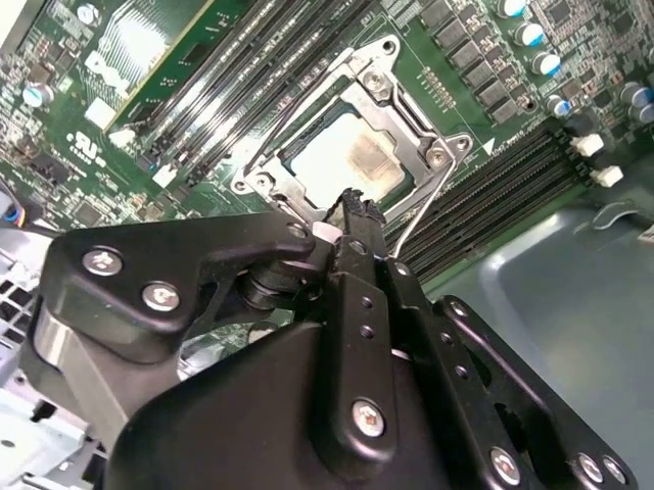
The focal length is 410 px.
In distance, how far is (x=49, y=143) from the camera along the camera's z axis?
0.19 meters

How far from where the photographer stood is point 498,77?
0.17m

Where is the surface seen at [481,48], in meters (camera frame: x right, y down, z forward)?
(0.065, -0.081, 0.167)

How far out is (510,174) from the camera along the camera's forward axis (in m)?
0.19

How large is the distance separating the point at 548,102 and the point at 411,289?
12.3cm

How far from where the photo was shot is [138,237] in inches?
3.11

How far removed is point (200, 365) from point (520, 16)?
0.938 feet

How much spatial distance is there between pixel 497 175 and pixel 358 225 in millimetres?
95

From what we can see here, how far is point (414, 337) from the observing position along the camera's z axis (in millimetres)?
94

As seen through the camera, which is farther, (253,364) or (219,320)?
(219,320)

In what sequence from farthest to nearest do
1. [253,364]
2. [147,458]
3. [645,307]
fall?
[645,307] → [253,364] → [147,458]

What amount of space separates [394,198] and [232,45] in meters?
0.10

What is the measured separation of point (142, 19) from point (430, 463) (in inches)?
7.36

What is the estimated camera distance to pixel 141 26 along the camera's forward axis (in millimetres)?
166

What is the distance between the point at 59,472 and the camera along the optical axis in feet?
0.69

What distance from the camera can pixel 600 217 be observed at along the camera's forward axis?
0.19 m

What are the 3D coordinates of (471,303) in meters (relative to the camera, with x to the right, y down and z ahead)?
(0.076, 0.031, 0.210)

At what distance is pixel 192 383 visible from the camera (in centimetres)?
6.3

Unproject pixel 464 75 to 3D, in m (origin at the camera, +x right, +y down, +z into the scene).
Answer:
(0.059, -0.071, 0.171)

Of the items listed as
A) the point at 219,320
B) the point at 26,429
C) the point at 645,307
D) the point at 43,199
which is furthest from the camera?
the point at 43,199

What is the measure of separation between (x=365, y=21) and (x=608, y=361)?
16.1 cm

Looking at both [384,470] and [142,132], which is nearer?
[384,470]
